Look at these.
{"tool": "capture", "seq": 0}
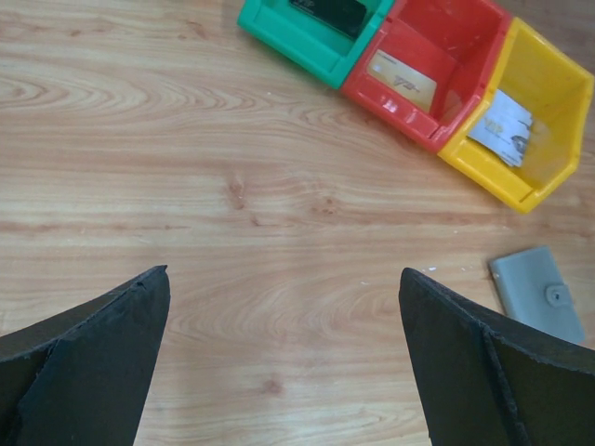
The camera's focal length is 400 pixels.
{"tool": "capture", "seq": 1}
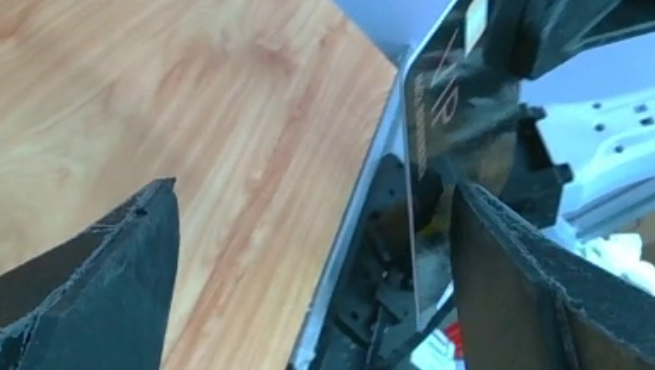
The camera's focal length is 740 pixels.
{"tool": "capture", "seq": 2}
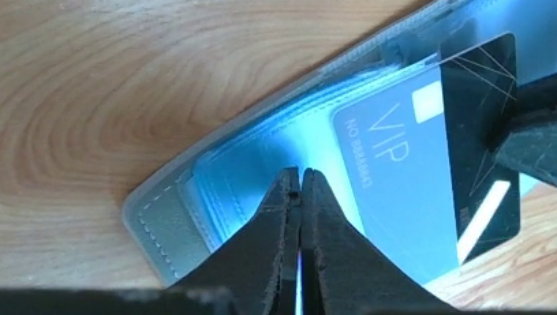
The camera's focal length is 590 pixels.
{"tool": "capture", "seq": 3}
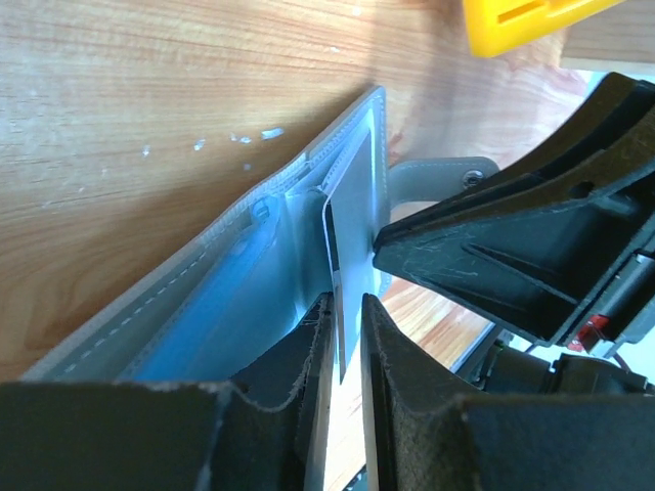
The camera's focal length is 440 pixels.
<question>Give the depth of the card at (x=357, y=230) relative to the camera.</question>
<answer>0.17 m</answer>
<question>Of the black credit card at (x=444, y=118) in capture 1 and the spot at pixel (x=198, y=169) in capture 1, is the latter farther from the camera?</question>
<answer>Yes</answer>
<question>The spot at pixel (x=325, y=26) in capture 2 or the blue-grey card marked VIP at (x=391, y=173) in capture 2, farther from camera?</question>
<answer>The blue-grey card marked VIP at (x=391, y=173) in capture 2</answer>
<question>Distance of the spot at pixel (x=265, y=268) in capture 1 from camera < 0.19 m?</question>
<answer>No</answer>
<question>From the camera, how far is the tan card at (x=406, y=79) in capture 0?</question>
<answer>0.47 m</answer>
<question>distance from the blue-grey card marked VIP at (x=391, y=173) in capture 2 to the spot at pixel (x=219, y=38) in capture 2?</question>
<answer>0.07 m</answer>
